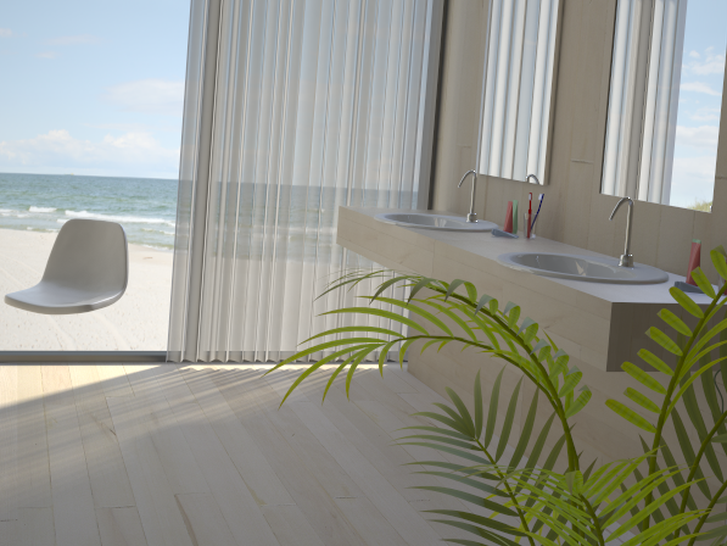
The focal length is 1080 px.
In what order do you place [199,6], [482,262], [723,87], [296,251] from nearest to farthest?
[723,87], [482,262], [199,6], [296,251]

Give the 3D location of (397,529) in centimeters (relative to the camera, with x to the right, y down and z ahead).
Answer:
(10, 74, 322)

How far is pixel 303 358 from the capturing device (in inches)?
201

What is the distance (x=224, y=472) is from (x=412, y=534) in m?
0.73

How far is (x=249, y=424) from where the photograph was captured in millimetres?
4147

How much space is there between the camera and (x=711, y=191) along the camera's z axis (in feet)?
10.4

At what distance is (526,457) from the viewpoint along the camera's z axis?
3.99 meters

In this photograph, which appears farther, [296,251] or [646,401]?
[296,251]

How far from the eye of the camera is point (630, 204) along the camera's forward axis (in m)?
3.30

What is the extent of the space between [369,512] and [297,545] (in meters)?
0.35

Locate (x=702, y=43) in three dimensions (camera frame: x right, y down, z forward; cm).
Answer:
(103, -70, 321)

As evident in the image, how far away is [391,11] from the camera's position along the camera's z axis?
493 cm

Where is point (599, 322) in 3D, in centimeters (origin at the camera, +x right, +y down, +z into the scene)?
(60, 12, 274)

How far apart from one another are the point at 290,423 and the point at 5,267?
1138 cm

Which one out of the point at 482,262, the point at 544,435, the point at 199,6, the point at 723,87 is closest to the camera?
the point at 544,435

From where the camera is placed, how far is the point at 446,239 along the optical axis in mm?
3846

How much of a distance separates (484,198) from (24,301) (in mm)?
1944

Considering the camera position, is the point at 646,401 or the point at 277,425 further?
the point at 277,425

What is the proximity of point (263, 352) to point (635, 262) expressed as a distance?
2110 millimetres

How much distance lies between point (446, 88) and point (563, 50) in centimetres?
117

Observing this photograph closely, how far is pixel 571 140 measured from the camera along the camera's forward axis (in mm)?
3965

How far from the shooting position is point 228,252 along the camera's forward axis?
16.2 ft
